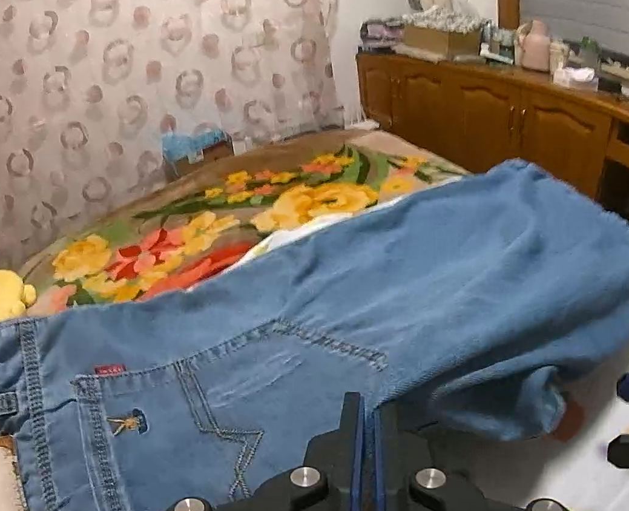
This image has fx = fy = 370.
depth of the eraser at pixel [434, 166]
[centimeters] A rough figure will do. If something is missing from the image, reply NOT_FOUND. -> NOT_FOUND
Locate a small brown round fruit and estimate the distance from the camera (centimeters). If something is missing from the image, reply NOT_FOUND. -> NOT_FOUND
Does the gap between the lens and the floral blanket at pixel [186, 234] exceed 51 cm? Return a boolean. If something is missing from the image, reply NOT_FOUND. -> true
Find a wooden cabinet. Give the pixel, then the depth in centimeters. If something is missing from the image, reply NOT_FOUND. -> [531, 113], 111 cm
